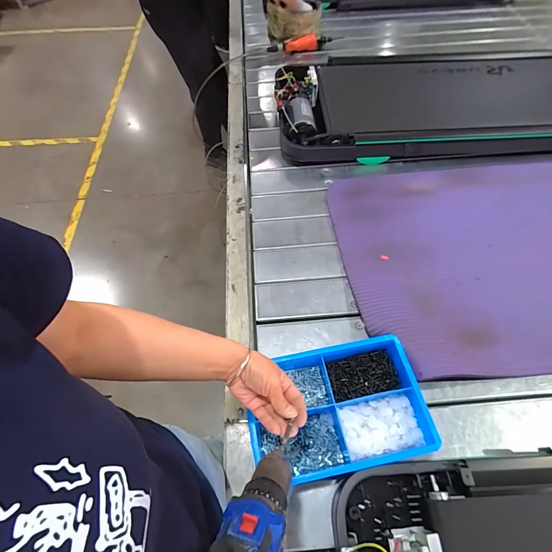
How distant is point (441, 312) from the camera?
68.4 cm

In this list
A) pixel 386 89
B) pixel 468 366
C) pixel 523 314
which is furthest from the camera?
pixel 386 89

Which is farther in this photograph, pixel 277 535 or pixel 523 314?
pixel 523 314

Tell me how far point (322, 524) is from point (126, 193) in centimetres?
189.2

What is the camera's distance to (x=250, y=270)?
0.788 metres

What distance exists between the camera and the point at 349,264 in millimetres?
789

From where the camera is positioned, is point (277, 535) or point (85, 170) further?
point (85, 170)

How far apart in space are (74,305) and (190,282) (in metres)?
1.203

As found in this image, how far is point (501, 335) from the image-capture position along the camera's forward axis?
2.168 ft

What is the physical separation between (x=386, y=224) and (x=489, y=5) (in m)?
1.387

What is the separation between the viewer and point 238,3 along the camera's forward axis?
165.7 centimetres

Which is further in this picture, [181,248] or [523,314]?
[181,248]

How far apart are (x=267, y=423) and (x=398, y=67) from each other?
3.932 feet

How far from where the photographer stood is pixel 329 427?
58.7cm

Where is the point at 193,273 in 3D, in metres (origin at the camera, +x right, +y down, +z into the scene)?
(-0.399, -0.013, 1.561)

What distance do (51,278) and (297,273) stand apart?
0.588 meters

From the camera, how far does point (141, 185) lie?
1.921 m

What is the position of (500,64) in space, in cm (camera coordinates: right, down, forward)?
(75.5, -71.2, 108.1)

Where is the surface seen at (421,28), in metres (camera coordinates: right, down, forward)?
(0.628, -1.066, 1.381)

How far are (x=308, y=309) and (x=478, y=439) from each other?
398 mm

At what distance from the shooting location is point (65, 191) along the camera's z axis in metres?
1.717

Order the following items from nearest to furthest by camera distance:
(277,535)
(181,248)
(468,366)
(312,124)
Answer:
(277,535), (468,366), (312,124), (181,248)

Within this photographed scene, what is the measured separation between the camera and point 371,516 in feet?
1.754
